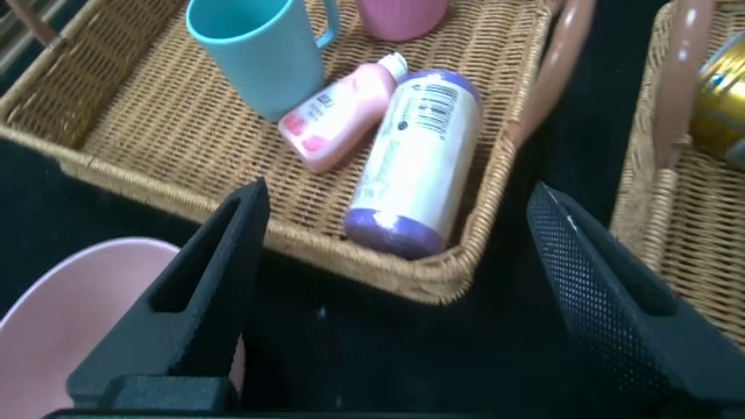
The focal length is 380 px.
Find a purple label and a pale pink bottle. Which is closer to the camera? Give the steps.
Purple label: at (420, 157), depth ≈ 22.2 cm
Pale pink bottle: at (343, 105), depth ≈ 27.8 cm
Depths: 22.2 < 27.8
Answer: purple label
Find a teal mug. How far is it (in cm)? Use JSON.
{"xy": [252, 47], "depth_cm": 23.6}
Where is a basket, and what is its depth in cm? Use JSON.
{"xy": [139, 151], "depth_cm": 34.2}
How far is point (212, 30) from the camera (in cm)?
26.8
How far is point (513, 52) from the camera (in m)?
0.309
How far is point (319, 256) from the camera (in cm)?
24.0
